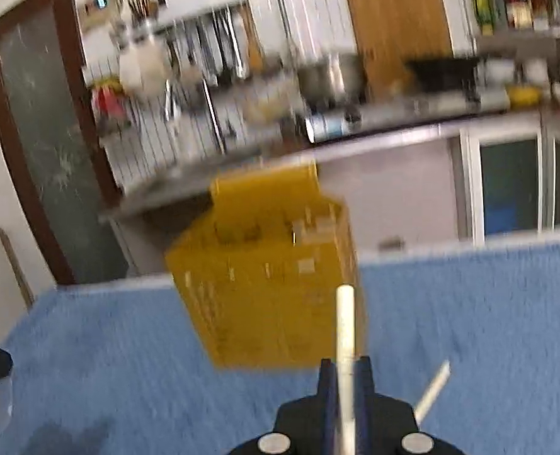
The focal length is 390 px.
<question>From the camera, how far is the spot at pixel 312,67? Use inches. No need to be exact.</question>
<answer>Depth: 48 in.</answer>
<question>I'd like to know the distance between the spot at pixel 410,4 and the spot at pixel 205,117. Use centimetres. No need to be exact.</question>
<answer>Estimated: 101 cm.</answer>
